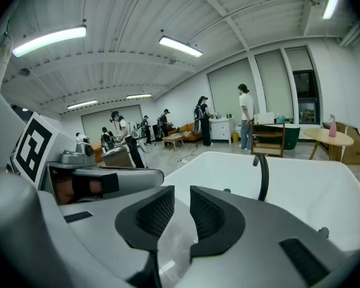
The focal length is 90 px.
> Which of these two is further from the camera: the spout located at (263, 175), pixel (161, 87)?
pixel (161, 87)
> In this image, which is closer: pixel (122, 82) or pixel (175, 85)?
pixel (122, 82)
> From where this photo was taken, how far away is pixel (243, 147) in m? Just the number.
1.99
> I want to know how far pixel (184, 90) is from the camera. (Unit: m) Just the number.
3.72
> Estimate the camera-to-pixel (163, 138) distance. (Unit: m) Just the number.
3.23
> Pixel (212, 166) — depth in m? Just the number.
1.04
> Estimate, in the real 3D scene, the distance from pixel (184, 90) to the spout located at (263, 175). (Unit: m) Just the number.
4.25
